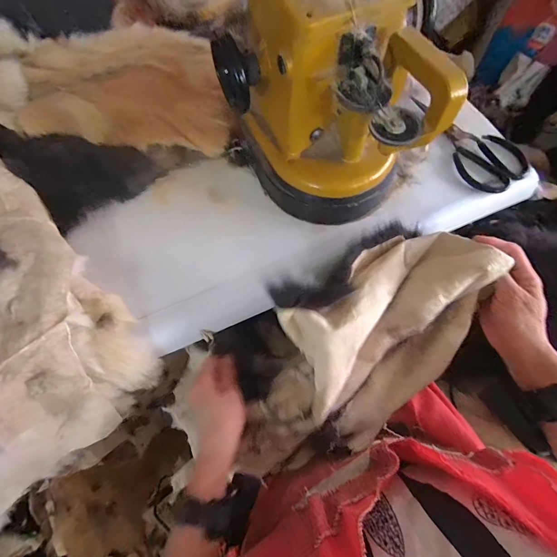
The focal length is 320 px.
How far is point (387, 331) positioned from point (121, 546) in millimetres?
988

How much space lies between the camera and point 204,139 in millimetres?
497

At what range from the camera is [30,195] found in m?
0.46

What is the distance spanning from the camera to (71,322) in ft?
1.29

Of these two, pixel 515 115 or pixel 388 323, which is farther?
pixel 515 115

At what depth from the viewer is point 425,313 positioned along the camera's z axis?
1.293 ft

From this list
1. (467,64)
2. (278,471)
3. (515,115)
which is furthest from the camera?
(515,115)

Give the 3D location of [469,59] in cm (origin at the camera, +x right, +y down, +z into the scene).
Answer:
(73.7, -84.4, 121.9)

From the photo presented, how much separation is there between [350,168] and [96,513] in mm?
1041

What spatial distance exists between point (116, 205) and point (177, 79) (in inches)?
8.38

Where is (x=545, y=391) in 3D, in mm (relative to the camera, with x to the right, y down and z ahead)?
(314, 132, 371)

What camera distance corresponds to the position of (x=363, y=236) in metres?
0.43

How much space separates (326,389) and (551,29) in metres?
1.92

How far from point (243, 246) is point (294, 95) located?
0.711 ft

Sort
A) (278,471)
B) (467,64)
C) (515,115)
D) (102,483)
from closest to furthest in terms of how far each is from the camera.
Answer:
(278,471)
(102,483)
(467,64)
(515,115)

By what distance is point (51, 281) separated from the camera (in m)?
0.41

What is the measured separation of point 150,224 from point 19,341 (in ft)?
0.70

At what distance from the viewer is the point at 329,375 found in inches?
14.27

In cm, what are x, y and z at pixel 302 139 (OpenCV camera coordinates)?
(3.1, -18.1, 41.3)

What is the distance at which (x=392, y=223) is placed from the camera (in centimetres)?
44.0

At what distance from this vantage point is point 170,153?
0.50 meters

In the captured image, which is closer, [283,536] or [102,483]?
[283,536]

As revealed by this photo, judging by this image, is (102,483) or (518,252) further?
(102,483)
